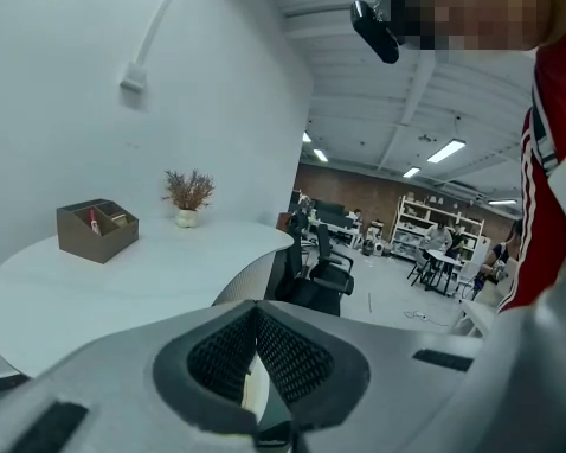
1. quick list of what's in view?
A white table with a desk organizer and a potted dried plant, office chairs, shelves, a few people in the background and the gripper in front.
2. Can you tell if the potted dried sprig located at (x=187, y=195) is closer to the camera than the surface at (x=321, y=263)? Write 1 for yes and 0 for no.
1
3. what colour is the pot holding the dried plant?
The pot is white or cream.
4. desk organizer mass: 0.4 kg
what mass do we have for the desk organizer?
The desk organizer's mass is given as 0.4 kg.
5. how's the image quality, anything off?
Wide-angle distortion, a bit soft, with a pixelated patch at top right.
